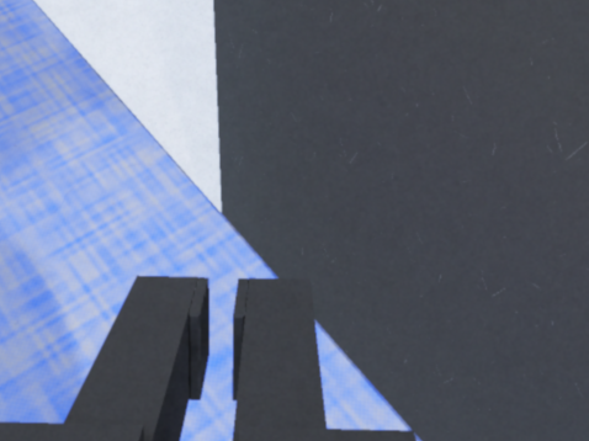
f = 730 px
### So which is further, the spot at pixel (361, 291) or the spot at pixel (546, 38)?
spot at pixel (361, 291)

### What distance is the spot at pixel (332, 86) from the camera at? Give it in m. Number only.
0.686

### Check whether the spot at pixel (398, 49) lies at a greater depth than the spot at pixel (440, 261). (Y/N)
N

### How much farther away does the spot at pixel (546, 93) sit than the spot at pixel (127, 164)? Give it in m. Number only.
0.102

